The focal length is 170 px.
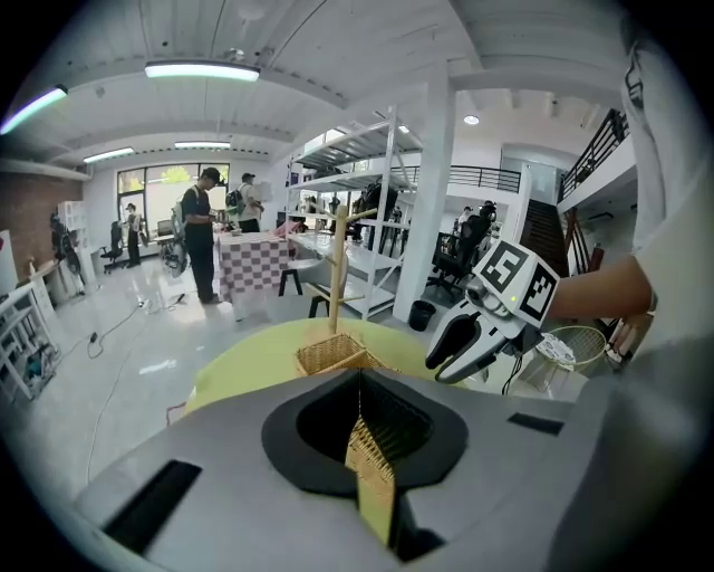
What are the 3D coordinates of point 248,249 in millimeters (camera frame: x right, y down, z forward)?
(-978, -306, 1333)

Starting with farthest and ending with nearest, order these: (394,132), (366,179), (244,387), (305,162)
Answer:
1. (305,162)
2. (366,179)
3. (394,132)
4. (244,387)

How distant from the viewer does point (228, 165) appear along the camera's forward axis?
3.53m

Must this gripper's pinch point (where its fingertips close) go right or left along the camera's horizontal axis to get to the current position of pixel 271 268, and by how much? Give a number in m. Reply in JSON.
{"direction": "left", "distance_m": 0.861}

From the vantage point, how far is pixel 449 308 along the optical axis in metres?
1.65

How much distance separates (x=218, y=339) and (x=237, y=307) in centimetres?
36.3

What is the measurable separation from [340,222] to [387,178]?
113.4 centimetres

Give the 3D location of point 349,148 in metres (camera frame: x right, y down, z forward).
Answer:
(-0.090, -1.582, 1.639)

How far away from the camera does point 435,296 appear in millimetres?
1909

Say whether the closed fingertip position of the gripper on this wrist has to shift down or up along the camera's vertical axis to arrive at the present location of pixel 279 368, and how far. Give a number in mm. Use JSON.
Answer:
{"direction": "down", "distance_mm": 134}

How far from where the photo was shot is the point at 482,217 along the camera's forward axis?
58.37 inches

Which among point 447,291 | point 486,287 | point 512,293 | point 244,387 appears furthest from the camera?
point 447,291

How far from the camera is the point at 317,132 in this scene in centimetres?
250.7

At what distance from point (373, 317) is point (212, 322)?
176.1cm

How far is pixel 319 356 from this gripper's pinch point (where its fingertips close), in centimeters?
25.0

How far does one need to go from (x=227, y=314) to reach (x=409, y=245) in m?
2.13

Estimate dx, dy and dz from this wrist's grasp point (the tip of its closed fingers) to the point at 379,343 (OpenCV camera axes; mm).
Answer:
(58, 122, 364)

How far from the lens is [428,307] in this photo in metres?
1.75

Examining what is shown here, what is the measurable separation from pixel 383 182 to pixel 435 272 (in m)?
1.39

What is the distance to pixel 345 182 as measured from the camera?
5.685 feet

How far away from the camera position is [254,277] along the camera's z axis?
146.5 cm

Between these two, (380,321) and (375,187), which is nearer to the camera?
(375,187)

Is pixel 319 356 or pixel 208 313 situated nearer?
pixel 319 356

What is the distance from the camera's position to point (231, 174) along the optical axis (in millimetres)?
3644

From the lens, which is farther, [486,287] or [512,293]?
[486,287]

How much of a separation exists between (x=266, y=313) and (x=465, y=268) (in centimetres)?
226.8

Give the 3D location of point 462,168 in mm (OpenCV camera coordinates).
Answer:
(4251, -4696, 5348)
